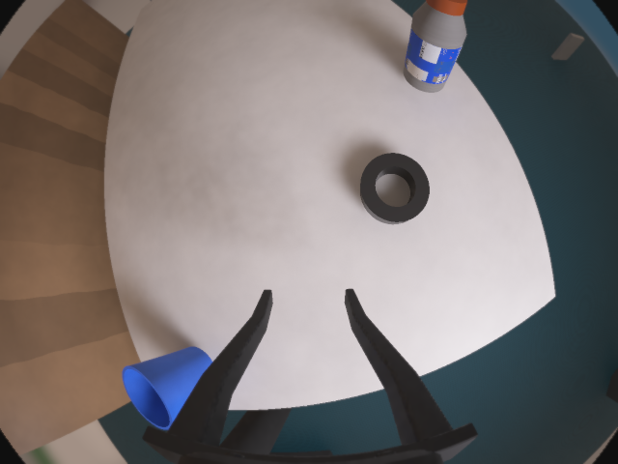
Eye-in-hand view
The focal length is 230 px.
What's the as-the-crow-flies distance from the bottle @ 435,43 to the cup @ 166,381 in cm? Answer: 34.8 centimetres
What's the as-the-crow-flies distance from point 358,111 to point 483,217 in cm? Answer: 15.0 centimetres
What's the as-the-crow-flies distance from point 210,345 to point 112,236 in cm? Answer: 23.0 centimetres
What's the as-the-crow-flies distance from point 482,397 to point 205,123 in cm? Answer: 159.1 centimetres
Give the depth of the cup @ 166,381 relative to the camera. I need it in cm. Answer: 13.6 centimetres
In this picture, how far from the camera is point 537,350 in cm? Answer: 69.6 centimetres
